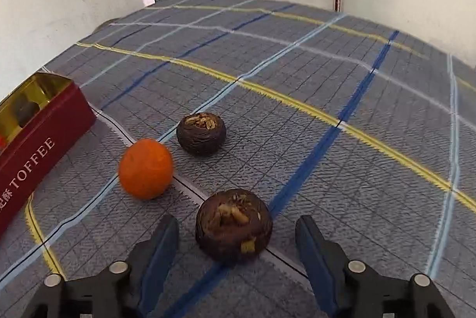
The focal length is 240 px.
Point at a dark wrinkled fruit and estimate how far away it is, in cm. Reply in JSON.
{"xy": [200, 133], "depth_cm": 15.5}
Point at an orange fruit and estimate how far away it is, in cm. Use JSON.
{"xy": [146, 165], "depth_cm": 13.2}
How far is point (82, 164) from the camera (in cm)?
17.5
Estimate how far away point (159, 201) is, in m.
0.145
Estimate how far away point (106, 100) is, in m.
0.236
